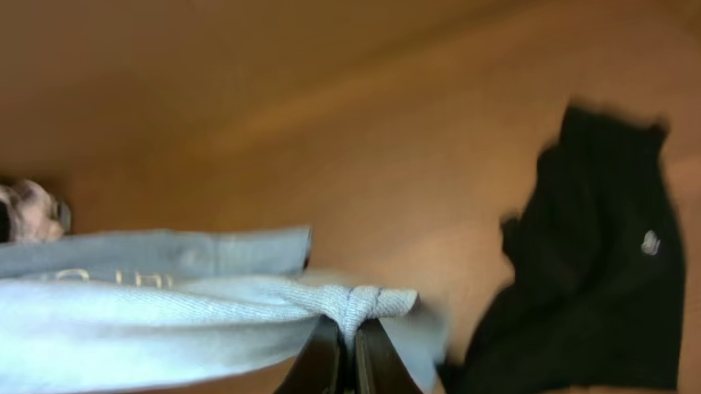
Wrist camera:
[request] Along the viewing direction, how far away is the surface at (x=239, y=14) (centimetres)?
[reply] 56.3 centimetres
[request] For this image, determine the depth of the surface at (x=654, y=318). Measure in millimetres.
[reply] 428 millimetres
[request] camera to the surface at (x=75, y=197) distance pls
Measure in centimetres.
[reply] 79.2 centimetres
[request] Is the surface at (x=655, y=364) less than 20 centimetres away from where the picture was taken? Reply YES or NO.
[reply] NO
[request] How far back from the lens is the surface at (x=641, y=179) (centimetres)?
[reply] 50.1 centimetres
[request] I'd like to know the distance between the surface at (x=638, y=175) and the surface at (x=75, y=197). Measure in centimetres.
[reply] 103.3 centimetres
